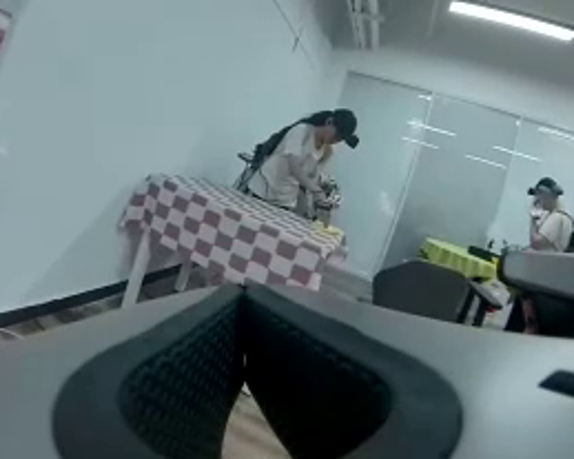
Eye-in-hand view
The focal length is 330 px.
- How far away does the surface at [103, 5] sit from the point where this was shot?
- 90.3 centimeters
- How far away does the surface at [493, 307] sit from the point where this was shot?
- 157.6 centimeters
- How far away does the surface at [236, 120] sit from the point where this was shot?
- 225.2 centimeters
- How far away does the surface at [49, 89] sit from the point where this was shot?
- 89.3 centimeters
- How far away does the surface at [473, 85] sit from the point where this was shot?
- 362.7 centimeters
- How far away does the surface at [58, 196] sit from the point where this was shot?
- 114.6 centimeters
